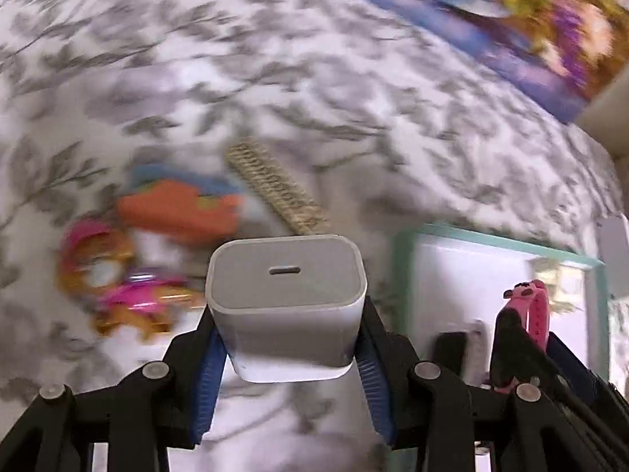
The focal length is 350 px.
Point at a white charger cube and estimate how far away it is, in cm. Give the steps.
Pixel: (287, 300)
Opposite edges: (211, 313), (363, 305)
Span in pixels = sqrt((363 - 211)**2 + (313 - 305)**2) = 152 px
True span ~ 4.0 cm
Distance from the camera = focal length * true span / span in pixels = 350 * 4.0 / 152 = 9.2 cm
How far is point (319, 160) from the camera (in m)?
0.25
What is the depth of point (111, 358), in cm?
16.9
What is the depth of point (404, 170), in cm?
26.5
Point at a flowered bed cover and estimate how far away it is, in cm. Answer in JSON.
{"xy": [48, 60], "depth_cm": 22.0}
